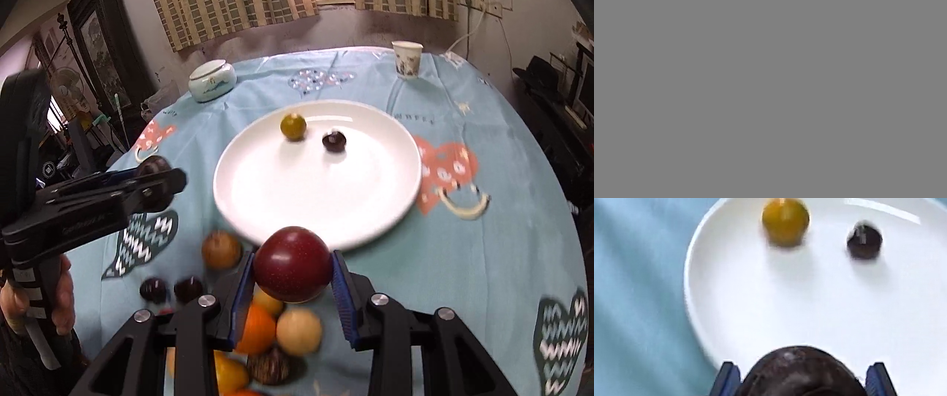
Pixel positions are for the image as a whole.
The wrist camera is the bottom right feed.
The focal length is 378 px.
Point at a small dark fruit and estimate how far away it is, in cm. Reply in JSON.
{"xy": [864, 240], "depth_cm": 30.6}
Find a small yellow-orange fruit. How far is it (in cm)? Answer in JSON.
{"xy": [785, 221], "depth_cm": 29.4}
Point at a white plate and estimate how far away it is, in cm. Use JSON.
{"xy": [864, 328], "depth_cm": 27.4}
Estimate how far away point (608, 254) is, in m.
0.29
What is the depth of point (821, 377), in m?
0.10
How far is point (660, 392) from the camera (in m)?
0.22
